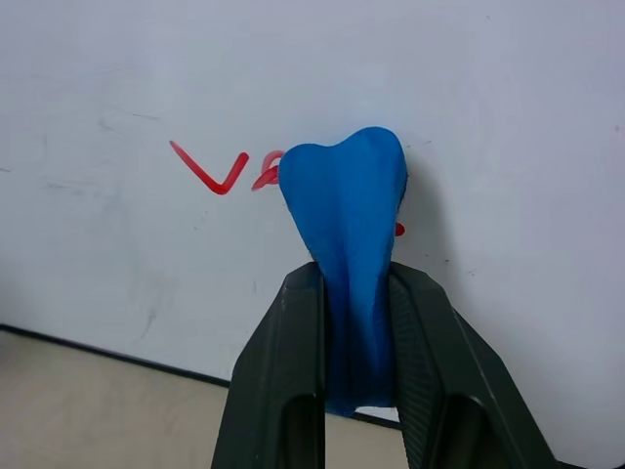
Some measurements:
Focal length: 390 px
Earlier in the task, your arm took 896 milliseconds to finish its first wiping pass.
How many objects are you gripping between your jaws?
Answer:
Just one
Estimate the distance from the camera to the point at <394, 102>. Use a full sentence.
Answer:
Measured from the camera, the point at <394, 102> is 11.7 centimetres away.
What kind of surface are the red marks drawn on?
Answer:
A whiteboard
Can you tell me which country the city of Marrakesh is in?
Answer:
Morocco
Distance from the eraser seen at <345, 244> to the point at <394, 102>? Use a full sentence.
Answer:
The distance separating the point at <394, 102> and the eraser seen at <345, 244> is roughly 5.4 centimetres.
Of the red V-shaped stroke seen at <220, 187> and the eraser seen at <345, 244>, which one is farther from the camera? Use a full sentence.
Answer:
Ranking the eraser seen at <345, 244> and the red V-shaped stroke seen at <220, 187> by depth, the farther comes out as the red V-shaped stroke.
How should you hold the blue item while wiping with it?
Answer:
Firmly, with light, even pressure
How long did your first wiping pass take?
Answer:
My first wiping pass took 896 milliseconds.
